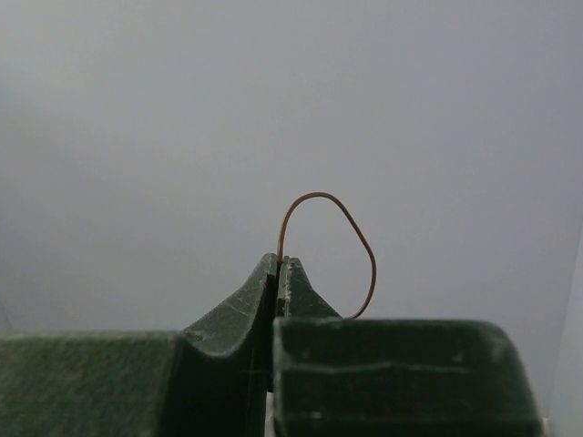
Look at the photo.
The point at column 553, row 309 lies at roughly 67.3 centimeters from the camera.
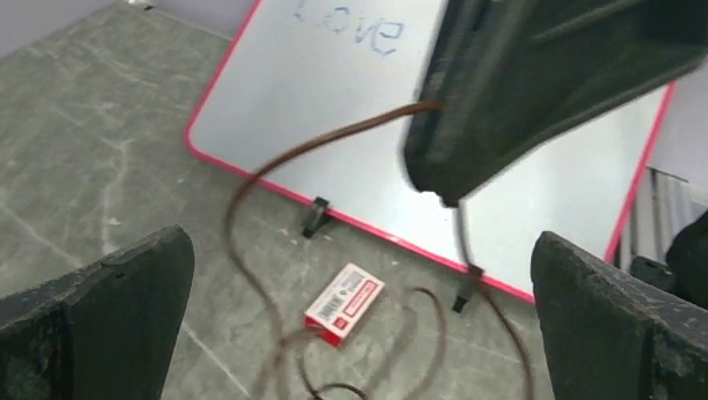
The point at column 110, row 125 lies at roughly 61.1 centimeters from the camera.
